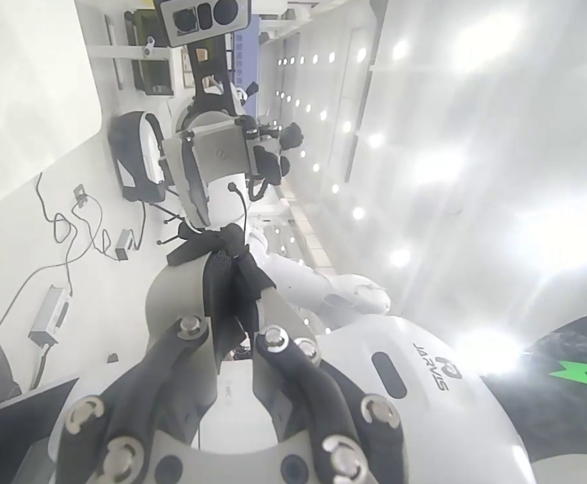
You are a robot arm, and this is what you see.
the surface at x=330, y=119 distance to camera ... 6.93 m
distance camera to the surface at x=546, y=231 ... 3.60 m
the surface at x=88, y=157 depth value ... 1.71 m
dist the surface at x=330, y=119 to the surface at x=88, y=157 ... 5.98 m
the surface at x=546, y=231 / the surface at x=531, y=84 distance ... 1.56 m
nearest to cam (the surface at x=350, y=117|the surface at x=478, y=127) ... the surface at x=478, y=127
the surface at x=545, y=295 distance to camera ... 3.61 m
